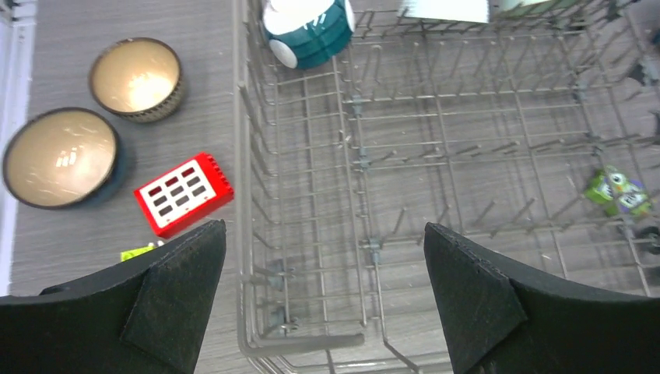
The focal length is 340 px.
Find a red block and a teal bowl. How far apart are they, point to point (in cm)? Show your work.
Red block: at (182, 193), depth ~ 39.9 cm
Teal bowl: at (307, 27), depth ~ 37.3 cm
Difference in the image plane ~ 23.9 cm
Depth difference = 39.9 - 37.3 = 2.6 cm
Distance = sqrt(difference in the image plane**2 + depth difference**2) = sqrt(23.9**2 + 2.6**2) = 24.0 cm
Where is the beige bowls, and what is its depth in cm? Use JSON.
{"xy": [58, 156], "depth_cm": 40.0}
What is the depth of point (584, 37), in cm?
51.9
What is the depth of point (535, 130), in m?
0.472
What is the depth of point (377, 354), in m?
0.383
